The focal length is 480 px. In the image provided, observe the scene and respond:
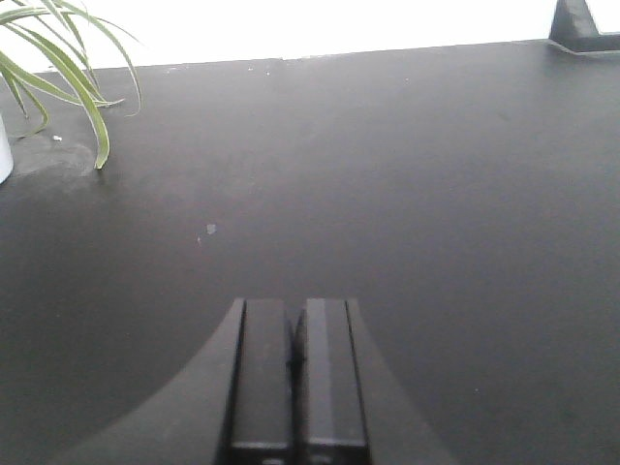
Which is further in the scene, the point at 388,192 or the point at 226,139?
the point at 226,139

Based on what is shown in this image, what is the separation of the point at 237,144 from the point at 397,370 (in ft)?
1.098

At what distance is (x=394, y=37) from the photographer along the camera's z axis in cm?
84.6

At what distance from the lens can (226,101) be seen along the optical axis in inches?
25.74

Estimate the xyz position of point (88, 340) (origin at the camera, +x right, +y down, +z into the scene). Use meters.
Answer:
(-0.132, 0.081, 0.302)

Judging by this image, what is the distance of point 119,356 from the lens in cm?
28.8

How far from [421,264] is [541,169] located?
7.25 inches

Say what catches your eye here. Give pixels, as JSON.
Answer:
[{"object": "green-leaved plant", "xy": [68, 78]}]

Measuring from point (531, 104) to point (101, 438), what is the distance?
60.1 cm

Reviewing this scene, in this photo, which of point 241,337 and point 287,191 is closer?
point 241,337

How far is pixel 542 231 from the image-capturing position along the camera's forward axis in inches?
14.30

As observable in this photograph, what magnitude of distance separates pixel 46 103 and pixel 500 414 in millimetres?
696

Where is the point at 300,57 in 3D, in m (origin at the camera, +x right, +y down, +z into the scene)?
(0.004, -0.274, 0.852)

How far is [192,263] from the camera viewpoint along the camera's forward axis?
0.361 meters

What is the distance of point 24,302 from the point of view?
337 millimetres

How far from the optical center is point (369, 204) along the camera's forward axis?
1.351ft

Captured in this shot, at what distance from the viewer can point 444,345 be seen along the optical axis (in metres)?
0.278

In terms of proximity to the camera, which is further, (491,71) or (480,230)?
(491,71)
